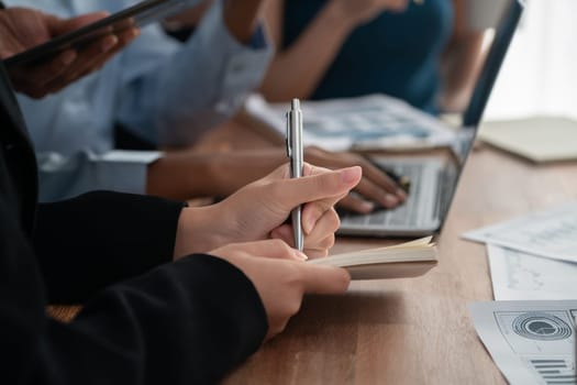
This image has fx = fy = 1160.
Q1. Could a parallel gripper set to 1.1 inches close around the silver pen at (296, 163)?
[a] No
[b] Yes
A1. b

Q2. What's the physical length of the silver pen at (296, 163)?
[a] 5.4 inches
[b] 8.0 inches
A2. a

